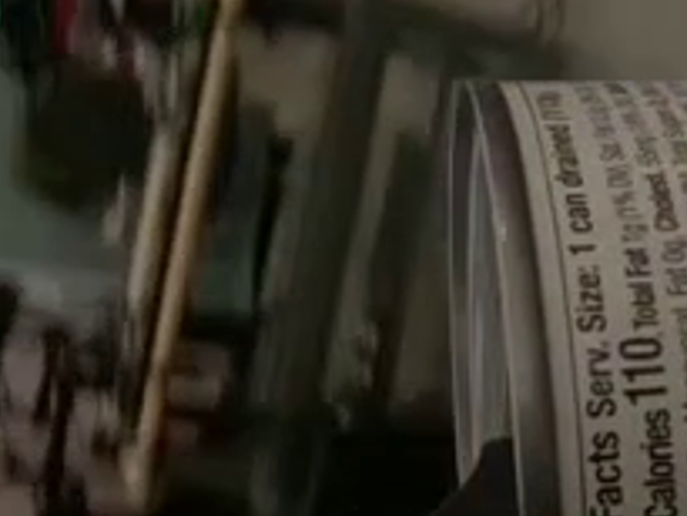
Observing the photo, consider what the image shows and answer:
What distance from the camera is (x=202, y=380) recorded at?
10.112 feet

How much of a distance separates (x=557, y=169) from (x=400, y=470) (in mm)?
2206

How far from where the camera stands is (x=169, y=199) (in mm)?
2648

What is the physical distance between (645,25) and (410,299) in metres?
1.046

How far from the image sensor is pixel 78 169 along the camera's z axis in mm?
3748

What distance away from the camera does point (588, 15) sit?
251.0cm

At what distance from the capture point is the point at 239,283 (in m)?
3.389

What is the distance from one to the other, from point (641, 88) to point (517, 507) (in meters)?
0.044

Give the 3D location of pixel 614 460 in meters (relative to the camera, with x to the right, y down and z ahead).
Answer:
(0.020, 0.015, 0.080)

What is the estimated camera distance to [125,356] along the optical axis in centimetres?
280.2

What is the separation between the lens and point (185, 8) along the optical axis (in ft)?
9.279

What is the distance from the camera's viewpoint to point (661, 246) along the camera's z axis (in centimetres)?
8.7

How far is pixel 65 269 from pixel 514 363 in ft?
12.167

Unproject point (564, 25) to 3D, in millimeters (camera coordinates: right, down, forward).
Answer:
(533, -566, 2619)

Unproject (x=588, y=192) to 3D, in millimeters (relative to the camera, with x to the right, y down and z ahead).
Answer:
(21, -6, 91)

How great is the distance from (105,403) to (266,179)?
904mm

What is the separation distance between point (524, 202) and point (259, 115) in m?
3.396

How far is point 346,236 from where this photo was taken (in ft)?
9.752
